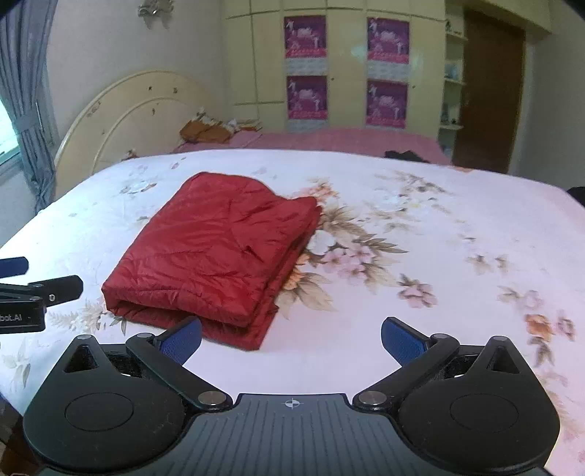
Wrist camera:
(1) Depth estimate for the folded red quilted jacket @ <216, 251>, please. (in centimeters) No need to be exact.
Solution: 30 centimeters
(2) Report the depth value at pixel <146, 321>. (in centimeters) No need to be exact.
Solution: 30 centimeters
(3) Given pixel <470, 260> and pixel <236, 37>, return the one closer to the camera.
Solution: pixel <470, 260>
(4) what is distance between the folded red quilted jacket @ <216, 251> and pixel <470, 260>
(in centimeters) No need to be exact.
Solution: 39 centimeters
